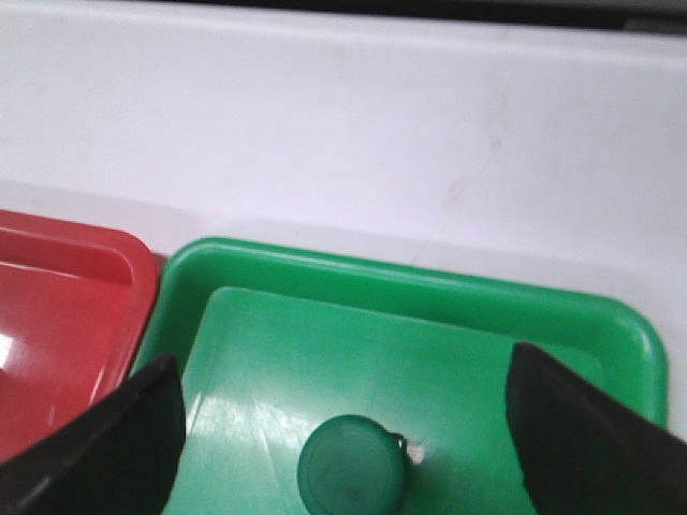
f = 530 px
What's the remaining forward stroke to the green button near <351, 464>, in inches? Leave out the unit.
1.9
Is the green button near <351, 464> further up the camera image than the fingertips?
no
